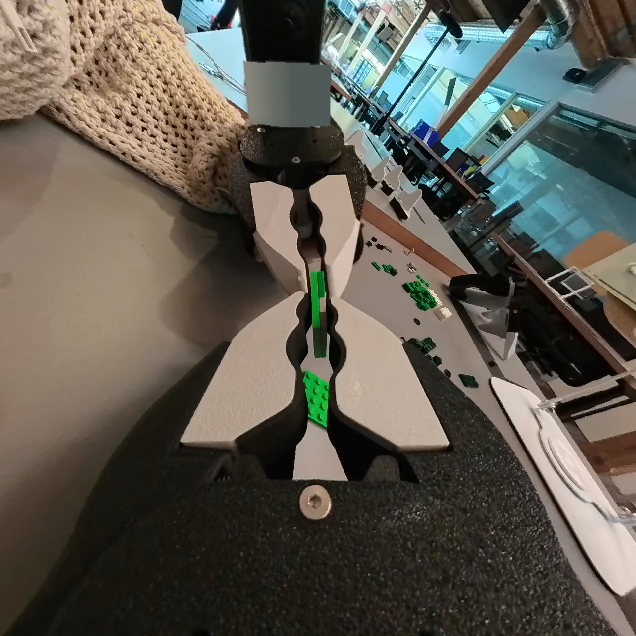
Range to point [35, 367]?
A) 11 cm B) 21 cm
A) 11 cm
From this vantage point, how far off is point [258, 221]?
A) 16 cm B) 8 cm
A) 16 cm
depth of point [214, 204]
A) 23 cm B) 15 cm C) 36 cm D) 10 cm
A) 23 cm
